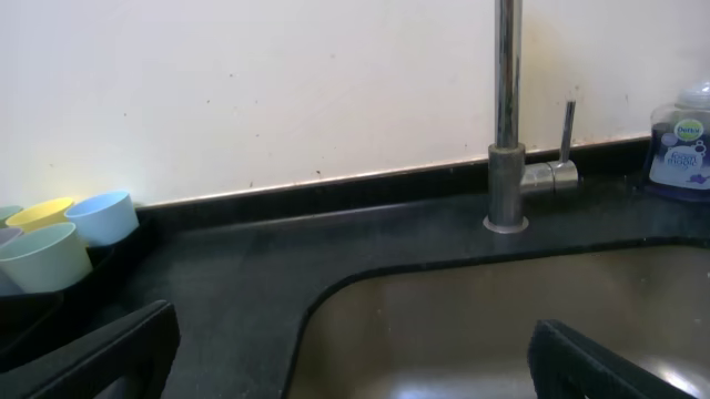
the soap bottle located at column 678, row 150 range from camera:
15.2 inches.
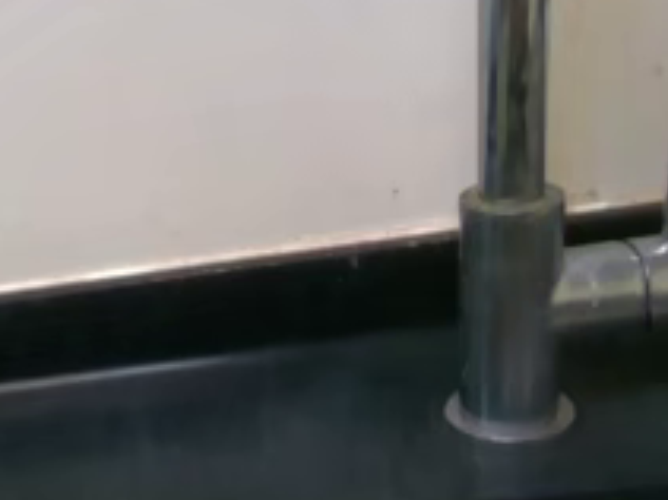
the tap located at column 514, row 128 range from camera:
15.3 inches.
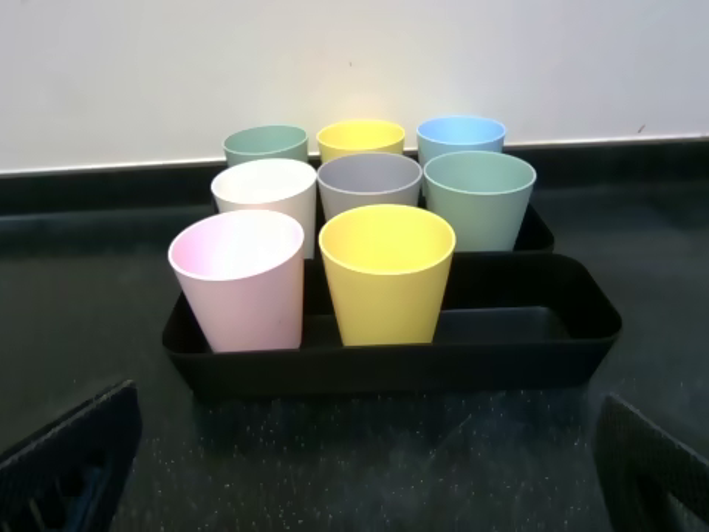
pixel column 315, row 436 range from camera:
10.3 inches.
